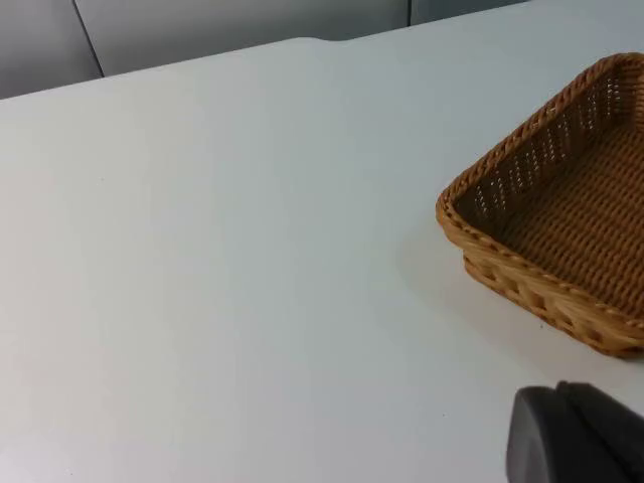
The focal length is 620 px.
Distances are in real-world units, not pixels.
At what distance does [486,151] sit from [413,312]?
7.93 inches

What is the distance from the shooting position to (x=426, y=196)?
0.559 metres

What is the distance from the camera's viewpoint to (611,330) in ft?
1.318

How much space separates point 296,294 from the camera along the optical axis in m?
0.498

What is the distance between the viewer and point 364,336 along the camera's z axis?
466mm

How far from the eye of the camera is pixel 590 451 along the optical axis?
10.9 cm

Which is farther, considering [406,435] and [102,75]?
[102,75]

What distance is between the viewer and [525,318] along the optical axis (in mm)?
463

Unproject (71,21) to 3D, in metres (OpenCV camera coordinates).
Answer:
(-0.299, -0.272, 0.733)

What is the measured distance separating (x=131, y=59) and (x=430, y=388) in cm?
58.3

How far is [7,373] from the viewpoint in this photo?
1.553ft

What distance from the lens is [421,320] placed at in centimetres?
47.1

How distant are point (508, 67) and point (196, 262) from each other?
0.405 m

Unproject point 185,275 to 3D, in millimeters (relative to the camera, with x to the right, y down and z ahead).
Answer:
(-119, 19, 522)

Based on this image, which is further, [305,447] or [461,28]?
[461,28]

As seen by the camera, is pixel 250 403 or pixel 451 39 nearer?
pixel 250 403

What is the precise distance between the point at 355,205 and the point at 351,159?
6.6cm

